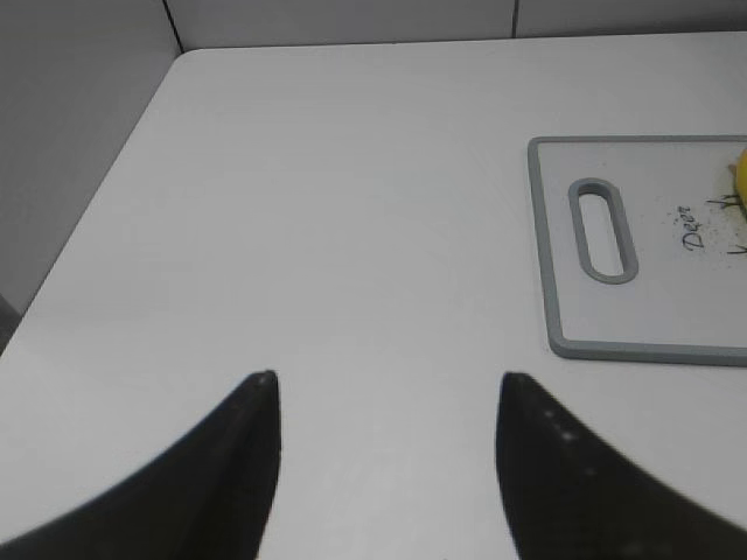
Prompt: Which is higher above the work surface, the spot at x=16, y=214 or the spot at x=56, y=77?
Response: the spot at x=56, y=77

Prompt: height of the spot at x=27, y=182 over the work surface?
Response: 0.065 m

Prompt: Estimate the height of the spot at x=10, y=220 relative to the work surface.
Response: 0.058 m

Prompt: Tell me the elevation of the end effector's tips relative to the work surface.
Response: 0.227 m

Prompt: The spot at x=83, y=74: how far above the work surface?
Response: 0.083 m

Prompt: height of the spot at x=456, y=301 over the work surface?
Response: 0.000 m

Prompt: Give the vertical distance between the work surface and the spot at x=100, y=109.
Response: 0.047 m

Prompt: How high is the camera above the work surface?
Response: 0.339 m

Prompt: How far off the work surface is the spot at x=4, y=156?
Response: 0.094 m

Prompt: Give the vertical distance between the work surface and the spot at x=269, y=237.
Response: 0.000 m

